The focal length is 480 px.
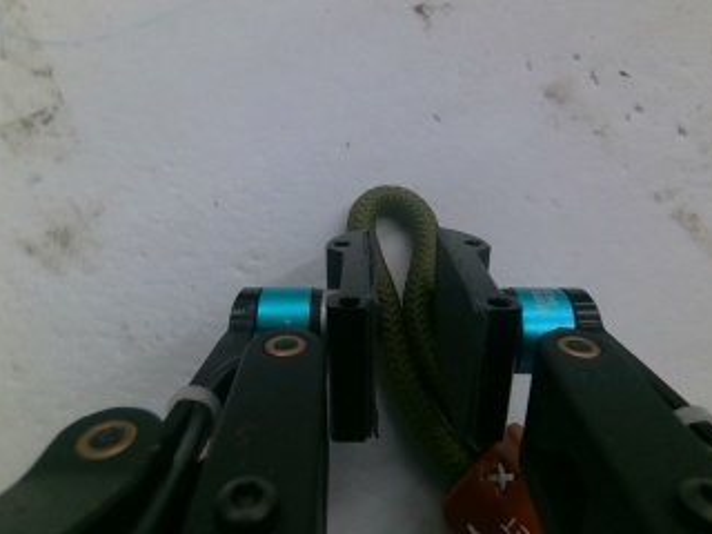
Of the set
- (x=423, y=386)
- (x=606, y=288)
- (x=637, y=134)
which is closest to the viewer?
(x=423, y=386)

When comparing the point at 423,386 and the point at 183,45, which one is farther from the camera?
the point at 183,45

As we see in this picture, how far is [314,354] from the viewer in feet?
0.226

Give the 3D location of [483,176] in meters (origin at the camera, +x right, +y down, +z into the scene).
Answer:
(0.035, -0.025, 0.132)

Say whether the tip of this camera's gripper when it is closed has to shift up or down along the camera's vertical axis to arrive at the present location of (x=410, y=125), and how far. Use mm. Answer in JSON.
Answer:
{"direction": "up", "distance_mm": 48}

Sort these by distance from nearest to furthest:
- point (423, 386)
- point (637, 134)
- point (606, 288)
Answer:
point (423, 386)
point (606, 288)
point (637, 134)

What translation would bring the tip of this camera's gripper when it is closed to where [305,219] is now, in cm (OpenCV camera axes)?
(-2.3, -2.0, 1.0)

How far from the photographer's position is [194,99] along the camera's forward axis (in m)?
0.136

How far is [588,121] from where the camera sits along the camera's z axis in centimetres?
14.2

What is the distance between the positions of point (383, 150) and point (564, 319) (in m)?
0.073

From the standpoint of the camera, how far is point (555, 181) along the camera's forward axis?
13.3 centimetres

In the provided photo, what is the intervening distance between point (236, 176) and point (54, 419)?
69 mm

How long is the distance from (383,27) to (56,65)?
0.097m

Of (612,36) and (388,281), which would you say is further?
(612,36)

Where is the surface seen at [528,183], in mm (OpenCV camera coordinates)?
(47, -23, 132)

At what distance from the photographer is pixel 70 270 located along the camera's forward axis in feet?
0.375

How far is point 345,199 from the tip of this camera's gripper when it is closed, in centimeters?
3.1

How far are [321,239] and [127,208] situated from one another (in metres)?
0.049

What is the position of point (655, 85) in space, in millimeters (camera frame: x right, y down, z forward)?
(94, -57, 150)

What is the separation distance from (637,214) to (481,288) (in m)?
0.077

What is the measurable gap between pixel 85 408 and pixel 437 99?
0.120m

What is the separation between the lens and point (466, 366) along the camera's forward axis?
8.1cm

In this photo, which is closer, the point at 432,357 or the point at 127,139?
the point at 432,357

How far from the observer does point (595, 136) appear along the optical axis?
0.140 meters

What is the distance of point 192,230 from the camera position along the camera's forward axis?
12.0 cm

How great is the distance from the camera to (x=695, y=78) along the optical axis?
0.152 m

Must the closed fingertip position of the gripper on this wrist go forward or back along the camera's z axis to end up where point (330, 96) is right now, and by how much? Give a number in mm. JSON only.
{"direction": "forward", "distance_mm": 26}
